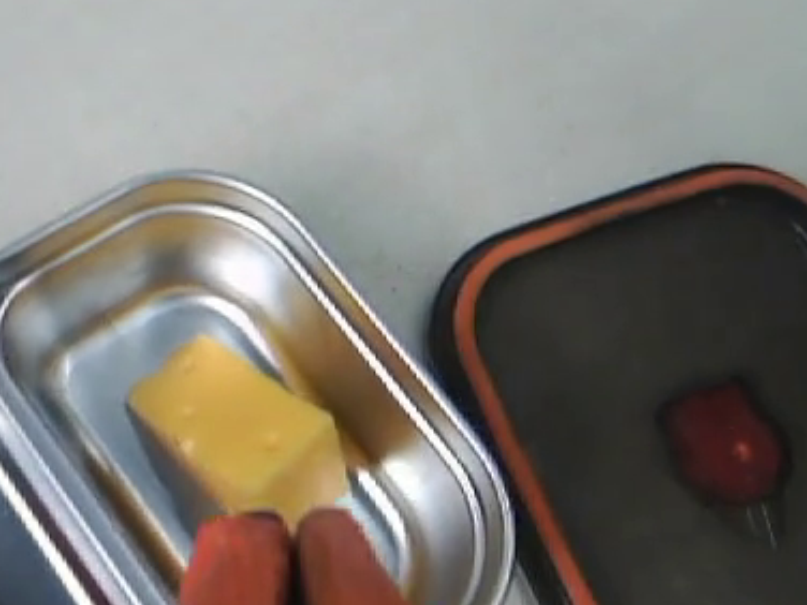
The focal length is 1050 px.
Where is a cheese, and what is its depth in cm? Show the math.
Pixel: (262, 447)
Edges: (196, 480), (288, 393)
Size in the image = √((288 - 196)² + (480 - 393)²) = 127 px
Actual size ≈ 3.4 cm
Distance from the camera = focal length × actual size / size in the image = 1050 × 3.4 / 127 = 28.1 cm
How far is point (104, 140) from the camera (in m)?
0.349
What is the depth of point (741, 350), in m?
0.339
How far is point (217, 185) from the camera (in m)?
0.279
